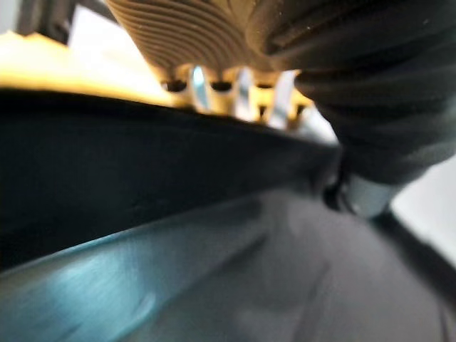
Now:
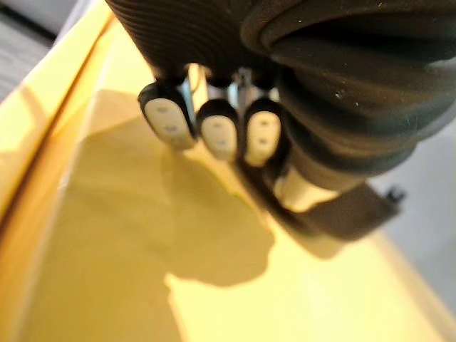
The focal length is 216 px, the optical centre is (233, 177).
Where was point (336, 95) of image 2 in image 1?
on the gripper
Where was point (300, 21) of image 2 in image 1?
on the gripper
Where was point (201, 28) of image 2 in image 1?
on the gripper
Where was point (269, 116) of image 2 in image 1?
moved
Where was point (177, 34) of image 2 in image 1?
on the gripper
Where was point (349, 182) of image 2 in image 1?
moved
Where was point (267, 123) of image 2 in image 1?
moved
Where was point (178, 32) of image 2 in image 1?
on the gripper
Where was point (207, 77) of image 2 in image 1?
on the gripper
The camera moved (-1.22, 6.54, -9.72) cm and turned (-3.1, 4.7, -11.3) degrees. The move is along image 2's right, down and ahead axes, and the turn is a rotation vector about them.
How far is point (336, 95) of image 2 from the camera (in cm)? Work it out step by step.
In image 1: it moves with the camera, so can't triangulate
Depth ≈ 4.9 cm
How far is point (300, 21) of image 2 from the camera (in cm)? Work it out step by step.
In image 1: it moves with the camera, so can't triangulate
Depth ≈ 4.7 cm
